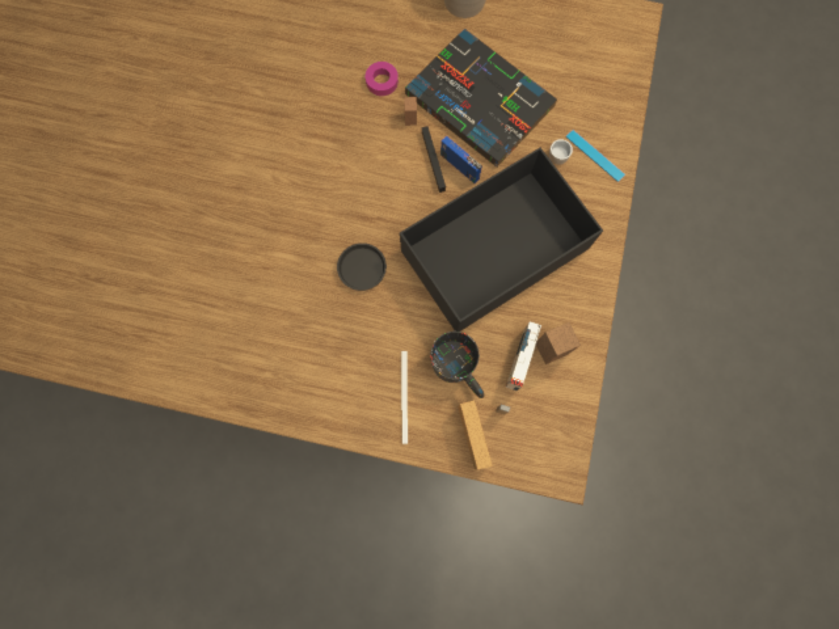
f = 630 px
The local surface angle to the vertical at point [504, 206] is 90 deg.
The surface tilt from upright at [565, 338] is 90 deg.
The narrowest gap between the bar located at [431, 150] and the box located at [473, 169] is 9 millimeters.
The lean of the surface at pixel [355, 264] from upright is 90 deg.
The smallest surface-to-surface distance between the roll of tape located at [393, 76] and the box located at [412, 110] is 48 millimeters.
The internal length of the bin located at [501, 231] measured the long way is 278 millimeters.
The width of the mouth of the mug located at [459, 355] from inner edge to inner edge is 75 millimeters.
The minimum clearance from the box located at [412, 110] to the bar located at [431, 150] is 18 millimeters.
